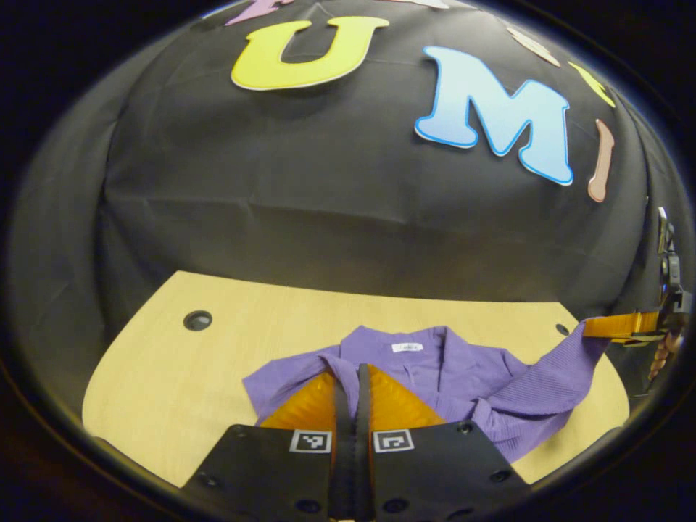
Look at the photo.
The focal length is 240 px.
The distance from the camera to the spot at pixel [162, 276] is 21.9 inches.
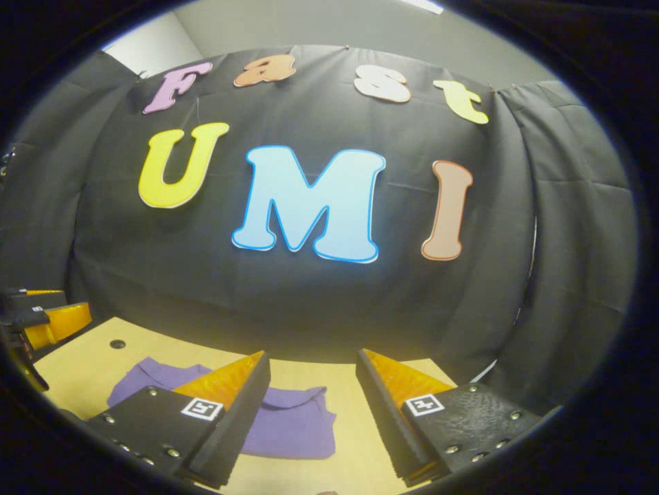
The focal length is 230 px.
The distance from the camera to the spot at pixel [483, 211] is 21.3 inches.
